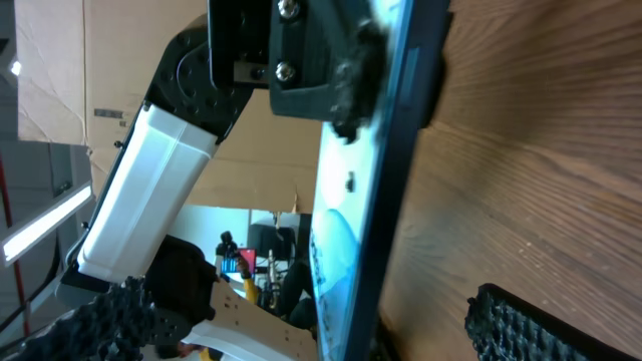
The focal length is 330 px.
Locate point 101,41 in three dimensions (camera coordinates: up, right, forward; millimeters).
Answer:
(347, -546, 813)

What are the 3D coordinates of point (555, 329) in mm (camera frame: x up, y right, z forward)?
(-31, 49, 66)

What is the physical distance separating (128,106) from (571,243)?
962 millimetres

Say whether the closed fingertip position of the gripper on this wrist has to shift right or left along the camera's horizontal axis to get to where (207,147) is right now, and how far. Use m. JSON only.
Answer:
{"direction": "left", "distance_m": 0.080}

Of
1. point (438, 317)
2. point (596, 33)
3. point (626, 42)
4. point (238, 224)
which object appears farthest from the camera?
point (238, 224)

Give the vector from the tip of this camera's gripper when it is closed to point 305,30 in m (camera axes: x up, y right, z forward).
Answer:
(0.084, -0.004, 0.013)

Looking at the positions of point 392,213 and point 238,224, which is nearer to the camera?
point 392,213

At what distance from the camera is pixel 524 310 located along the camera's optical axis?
0.075m

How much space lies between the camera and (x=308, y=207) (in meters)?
0.991

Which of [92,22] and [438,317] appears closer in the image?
[438,317]

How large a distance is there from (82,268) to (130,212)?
0.263ft

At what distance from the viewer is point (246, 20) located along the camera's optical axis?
126mm

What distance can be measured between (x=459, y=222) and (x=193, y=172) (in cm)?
30.1

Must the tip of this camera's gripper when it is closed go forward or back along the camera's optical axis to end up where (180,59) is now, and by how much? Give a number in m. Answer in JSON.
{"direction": "forward", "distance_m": 0.105}

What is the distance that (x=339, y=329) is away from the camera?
8.7 cm

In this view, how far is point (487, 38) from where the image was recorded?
14.06 inches

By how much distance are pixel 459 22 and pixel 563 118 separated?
0.211 meters

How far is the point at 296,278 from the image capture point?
2077mm

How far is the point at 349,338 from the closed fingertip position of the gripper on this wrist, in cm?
1.7

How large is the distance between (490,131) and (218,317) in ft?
1.163

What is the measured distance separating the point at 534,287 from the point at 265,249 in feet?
11.472

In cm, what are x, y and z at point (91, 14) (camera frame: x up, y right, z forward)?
(40.6, -55.9, 79.5)

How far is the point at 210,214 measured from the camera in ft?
11.785

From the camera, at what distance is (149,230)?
0.894 feet

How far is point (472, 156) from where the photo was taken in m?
0.369

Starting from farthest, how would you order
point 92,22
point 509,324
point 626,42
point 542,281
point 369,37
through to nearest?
point 92,22, point 542,281, point 626,42, point 509,324, point 369,37

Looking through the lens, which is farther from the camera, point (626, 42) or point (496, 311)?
point (626, 42)
